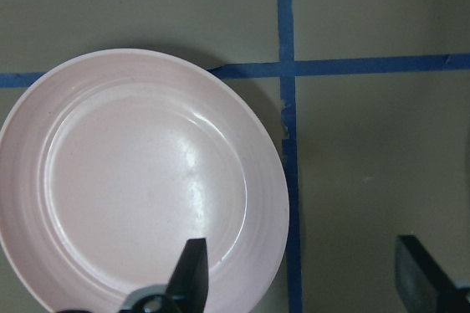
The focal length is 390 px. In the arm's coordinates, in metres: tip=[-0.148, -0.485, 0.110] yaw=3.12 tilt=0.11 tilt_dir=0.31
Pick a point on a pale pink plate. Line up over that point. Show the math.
Pale pink plate: pixel (132, 156)
Going straight down, the gripper lands at: (303, 177)
Error right in the image ≈ -0.119 m
Error up in the image ≈ 0.013 m
Image right, in the arm's axes = (cos(yaw), sin(yaw)) = (cos(3.12), sin(3.12)) = (-1.000, 0.022)
Image up, in the arm's axes = (-sin(yaw), cos(yaw)) = (-0.022, -1.000)
Move = error right * image right + error up * image up = -0.119 * (-1.000, 0.022) + 0.013 * (-0.022, -1.000) = (0.119, -0.016) m
Target = tip + move = (-0.148, -0.485) + (0.119, -0.016) = (-0.029, -0.501) m
Length of the move = sqrt(0.119^2 + (-0.016)^2) = 0.120 m
Lined up already (within 0.02 m)? 0.120 >= 0.02, so no
